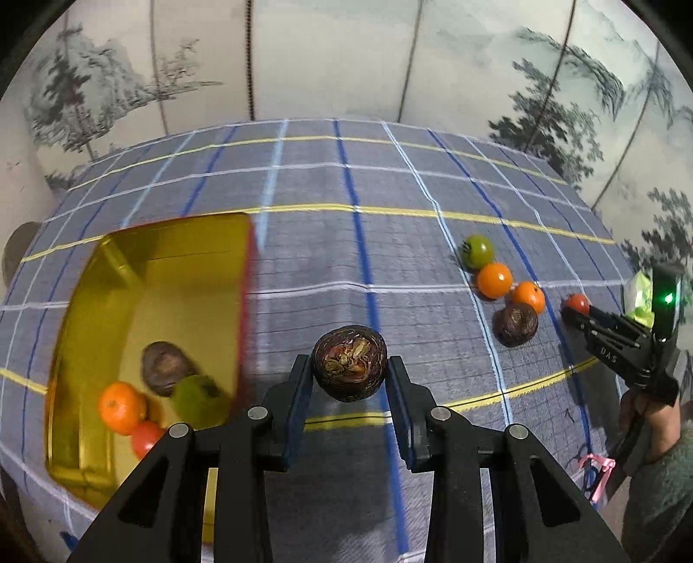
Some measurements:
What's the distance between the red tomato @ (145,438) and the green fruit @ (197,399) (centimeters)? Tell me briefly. Around 5.2 cm, point to point.
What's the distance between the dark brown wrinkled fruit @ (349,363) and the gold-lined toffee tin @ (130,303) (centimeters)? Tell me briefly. About 23.0 cm.
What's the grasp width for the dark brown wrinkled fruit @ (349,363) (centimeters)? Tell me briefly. 3.2 cm, roughly.
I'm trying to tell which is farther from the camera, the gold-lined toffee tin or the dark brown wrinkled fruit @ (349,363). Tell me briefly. That would be the gold-lined toffee tin.
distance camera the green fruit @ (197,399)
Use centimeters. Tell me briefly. About 13.4 cm.
